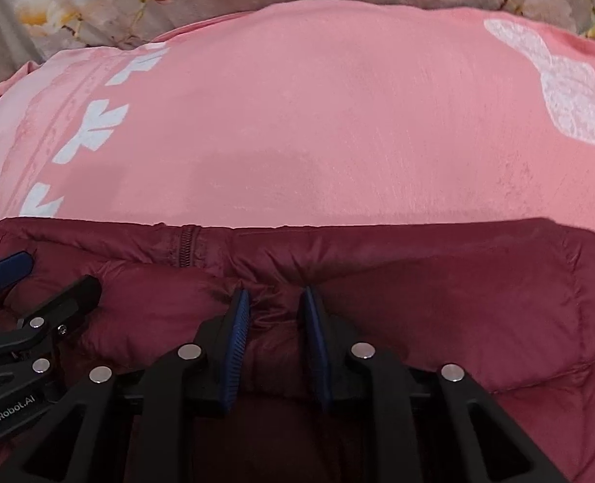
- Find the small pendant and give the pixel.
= No small pendant in this image
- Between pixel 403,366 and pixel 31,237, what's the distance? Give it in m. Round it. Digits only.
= 0.23
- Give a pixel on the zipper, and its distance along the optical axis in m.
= 185,249, 0.13 meters
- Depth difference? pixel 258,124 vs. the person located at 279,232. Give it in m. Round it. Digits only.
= Not in this picture
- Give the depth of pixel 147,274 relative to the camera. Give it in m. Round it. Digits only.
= 0.13
